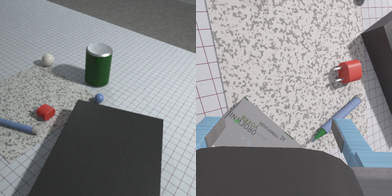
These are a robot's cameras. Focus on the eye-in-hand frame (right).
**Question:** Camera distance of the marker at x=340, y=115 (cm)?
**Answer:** 25.8

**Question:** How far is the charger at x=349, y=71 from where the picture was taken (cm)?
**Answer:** 24.2

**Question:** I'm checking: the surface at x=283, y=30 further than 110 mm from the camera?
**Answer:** Yes

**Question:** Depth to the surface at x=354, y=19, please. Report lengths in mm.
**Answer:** 270

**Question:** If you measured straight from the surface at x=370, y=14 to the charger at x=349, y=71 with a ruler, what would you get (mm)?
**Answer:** 139

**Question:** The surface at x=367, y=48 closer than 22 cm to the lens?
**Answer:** No

